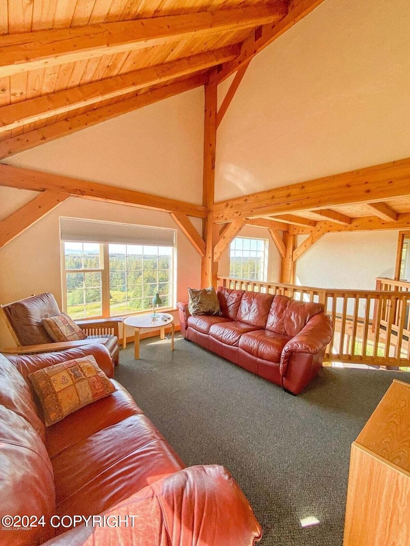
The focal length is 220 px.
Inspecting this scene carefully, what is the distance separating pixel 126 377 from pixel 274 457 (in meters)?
1.81

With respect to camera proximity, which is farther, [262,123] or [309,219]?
[309,219]

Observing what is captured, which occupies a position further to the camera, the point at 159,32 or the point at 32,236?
the point at 32,236

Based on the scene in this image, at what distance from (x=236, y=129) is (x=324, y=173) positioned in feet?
6.31

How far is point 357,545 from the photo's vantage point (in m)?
0.83

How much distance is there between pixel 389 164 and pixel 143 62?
3.05 meters

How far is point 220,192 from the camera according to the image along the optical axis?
14.4 ft

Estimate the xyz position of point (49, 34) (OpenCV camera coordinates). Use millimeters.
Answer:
(-1075, -1646, 1522)

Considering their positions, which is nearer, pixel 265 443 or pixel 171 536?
pixel 171 536

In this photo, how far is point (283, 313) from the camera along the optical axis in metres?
3.11

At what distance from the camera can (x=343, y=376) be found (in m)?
2.82

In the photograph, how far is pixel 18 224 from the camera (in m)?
2.67

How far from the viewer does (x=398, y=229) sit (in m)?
4.93

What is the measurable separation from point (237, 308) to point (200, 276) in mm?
1329

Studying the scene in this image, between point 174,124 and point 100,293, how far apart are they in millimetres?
3261

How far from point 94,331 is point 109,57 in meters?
3.06

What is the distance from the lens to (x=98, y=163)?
3262 millimetres

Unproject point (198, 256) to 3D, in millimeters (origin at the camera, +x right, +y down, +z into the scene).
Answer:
(-141, -350, 4637)

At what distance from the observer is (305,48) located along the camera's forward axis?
3.01m

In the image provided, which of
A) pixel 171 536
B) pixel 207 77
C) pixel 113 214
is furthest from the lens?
pixel 207 77

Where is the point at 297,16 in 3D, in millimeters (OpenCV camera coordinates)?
(1273, -3524, 3039)

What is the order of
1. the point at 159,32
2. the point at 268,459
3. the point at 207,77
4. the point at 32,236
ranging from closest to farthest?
1. the point at 268,459
2. the point at 159,32
3. the point at 32,236
4. the point at 207,77

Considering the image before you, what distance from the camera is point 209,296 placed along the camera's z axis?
3.85 meters
